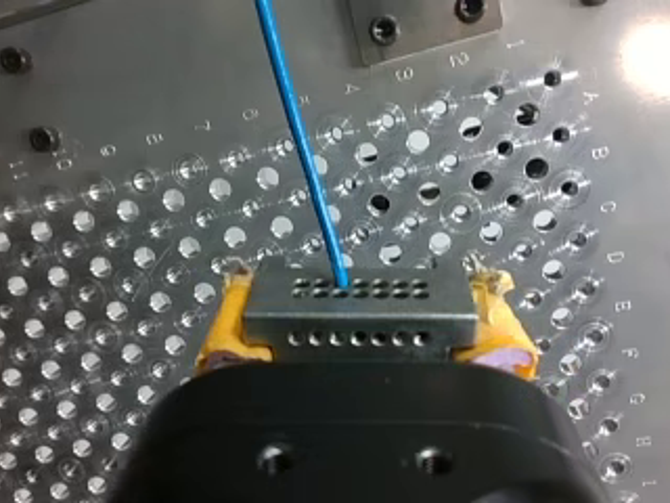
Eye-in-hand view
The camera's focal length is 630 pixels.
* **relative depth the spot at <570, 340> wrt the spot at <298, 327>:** 6 in
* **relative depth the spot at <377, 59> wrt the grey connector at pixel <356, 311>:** 5 in
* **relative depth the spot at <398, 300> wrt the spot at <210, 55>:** -6 in
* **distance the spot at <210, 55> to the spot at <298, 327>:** 7 in
